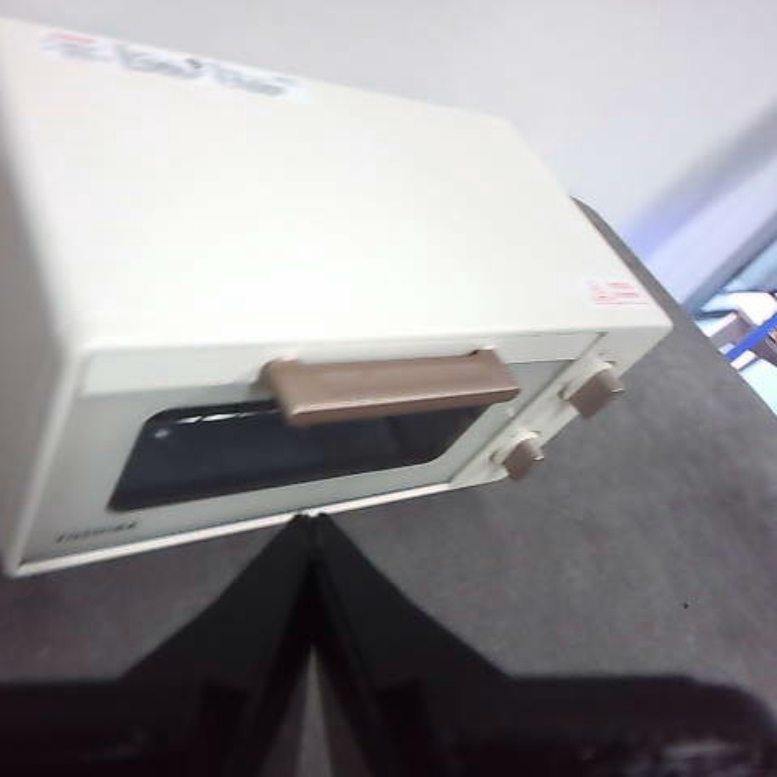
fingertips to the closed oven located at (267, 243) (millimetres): 20 left, then 18 up, then 221 forward
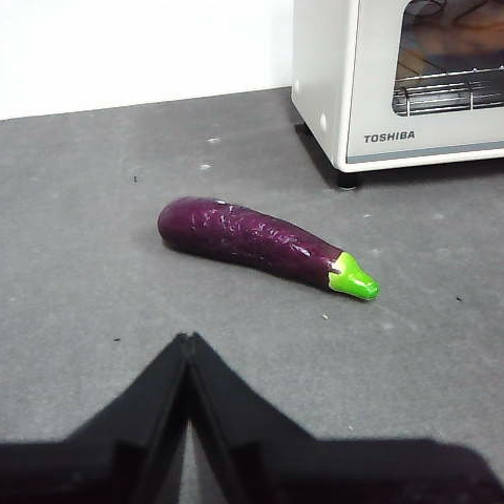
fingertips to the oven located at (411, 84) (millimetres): 170 right, then 63 up, then 285 forward
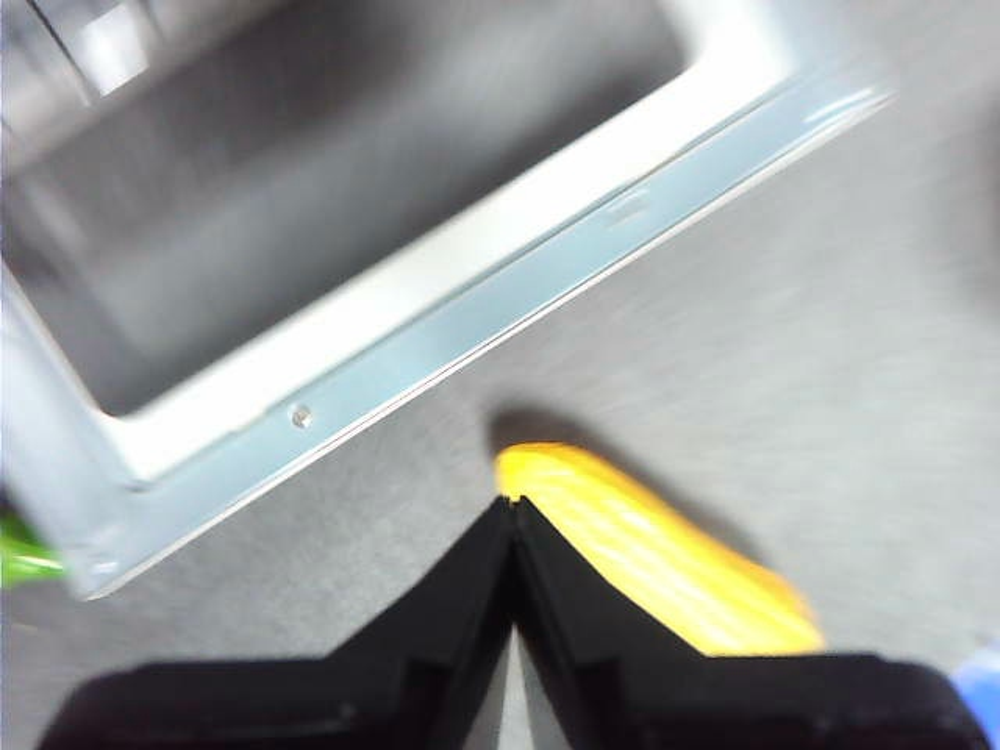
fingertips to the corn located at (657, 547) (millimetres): 49 right, then 70 down, then 103 forward
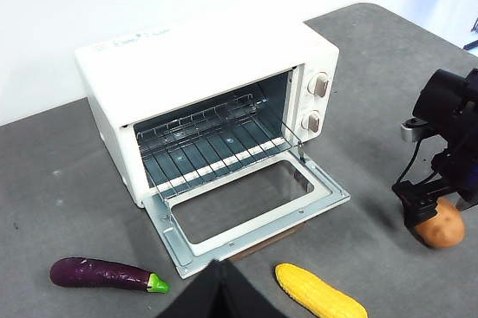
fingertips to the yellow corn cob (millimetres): 130 right, then 240 down, then 329 forward
